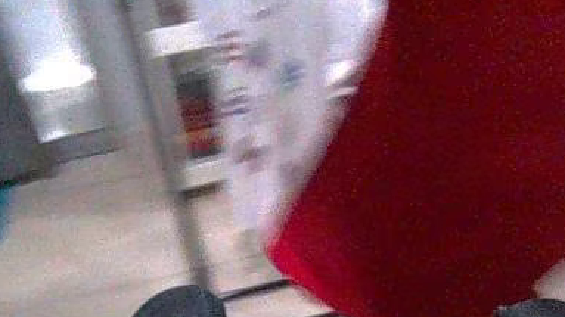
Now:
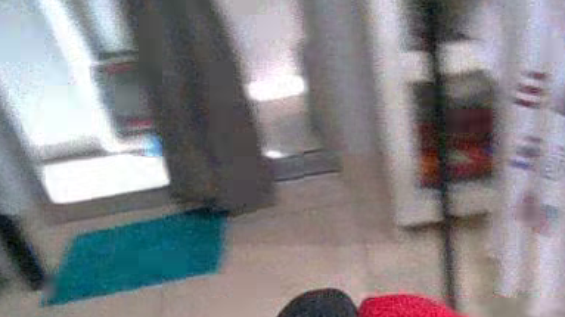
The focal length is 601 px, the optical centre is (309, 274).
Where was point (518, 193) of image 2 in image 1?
[235, 138]
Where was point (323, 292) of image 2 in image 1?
on the gripper
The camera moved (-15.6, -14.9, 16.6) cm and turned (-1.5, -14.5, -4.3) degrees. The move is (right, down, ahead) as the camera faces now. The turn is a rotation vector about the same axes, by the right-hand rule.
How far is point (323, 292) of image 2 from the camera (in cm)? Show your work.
Match in image 1: it moves with the camera, so can't triangulate
Depth ≈ 8.5 cm
